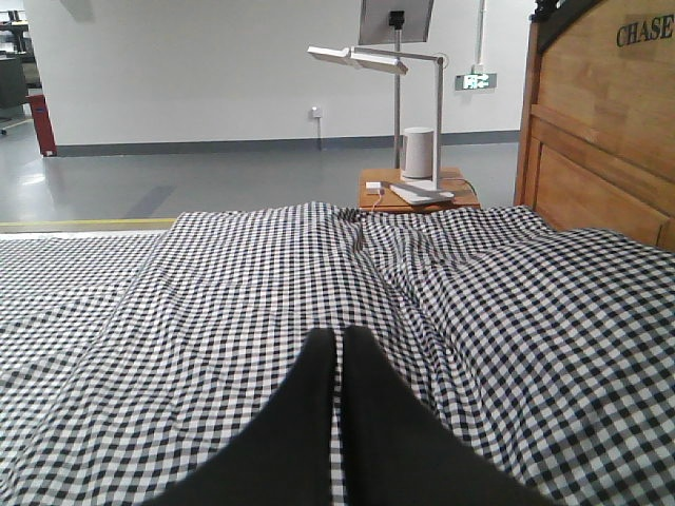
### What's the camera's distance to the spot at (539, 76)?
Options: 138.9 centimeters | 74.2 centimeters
138.9 centimeters

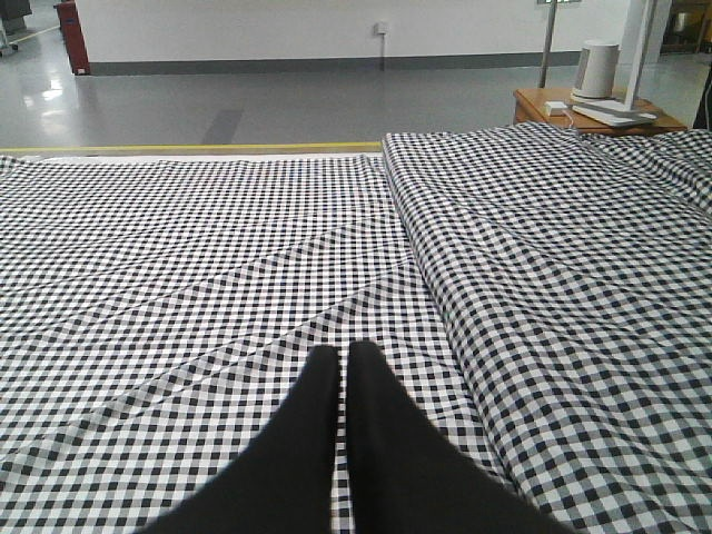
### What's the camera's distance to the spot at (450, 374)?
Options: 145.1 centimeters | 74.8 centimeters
74.8 centimeters

